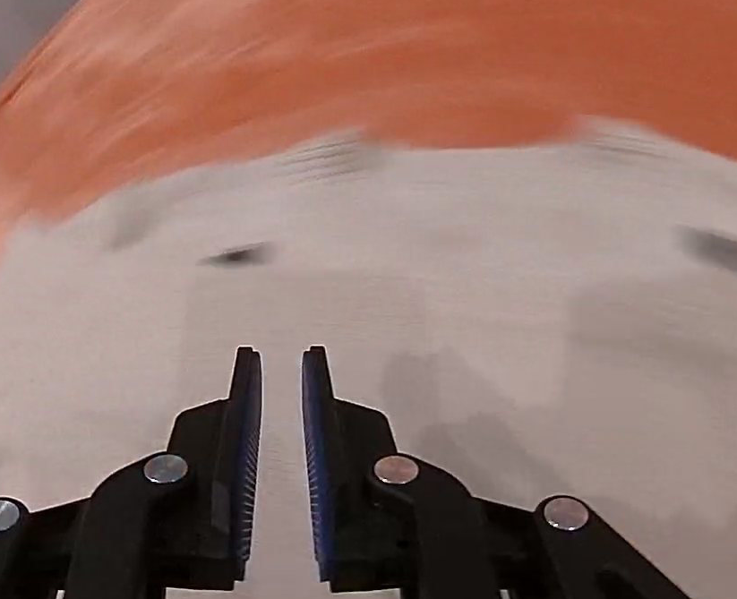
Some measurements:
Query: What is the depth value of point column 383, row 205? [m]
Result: 0.251 m
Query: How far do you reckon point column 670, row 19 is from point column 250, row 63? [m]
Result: 0.290 m
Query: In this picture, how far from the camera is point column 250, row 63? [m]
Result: 0.362 m
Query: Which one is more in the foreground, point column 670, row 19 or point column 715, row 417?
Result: point column 715, row 417
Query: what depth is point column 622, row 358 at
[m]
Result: 0.181 m
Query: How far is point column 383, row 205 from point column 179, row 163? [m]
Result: 0.141 m
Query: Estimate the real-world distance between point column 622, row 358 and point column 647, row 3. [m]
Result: 0.249 m
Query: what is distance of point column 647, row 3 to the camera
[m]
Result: 0.288 m
